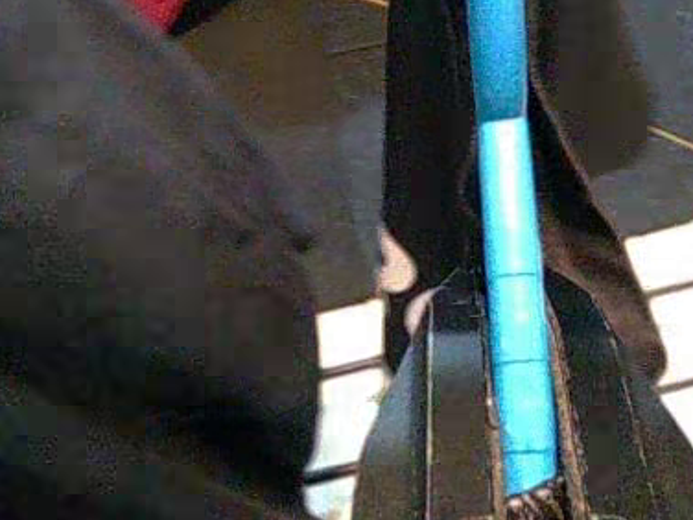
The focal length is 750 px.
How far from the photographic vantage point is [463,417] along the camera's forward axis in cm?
7.4

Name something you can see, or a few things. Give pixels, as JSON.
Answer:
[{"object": "blue hanger", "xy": [496, 107]}]

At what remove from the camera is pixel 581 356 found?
0.262 feet

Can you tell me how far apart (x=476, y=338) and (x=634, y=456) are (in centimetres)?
2.1

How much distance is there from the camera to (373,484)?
0.07 metres

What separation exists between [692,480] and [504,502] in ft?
0.06

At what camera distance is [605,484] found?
6.8cm

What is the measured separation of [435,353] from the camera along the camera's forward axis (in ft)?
0.27

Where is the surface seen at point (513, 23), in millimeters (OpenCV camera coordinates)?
(20, -29, 87)

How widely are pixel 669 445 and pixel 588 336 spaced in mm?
15

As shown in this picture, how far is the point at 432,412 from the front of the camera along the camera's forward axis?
7.5cm

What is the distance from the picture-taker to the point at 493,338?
3.17 inches

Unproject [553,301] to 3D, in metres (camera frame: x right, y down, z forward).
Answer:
(0.025, 0.005, 0.087)

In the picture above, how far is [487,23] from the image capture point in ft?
0.29
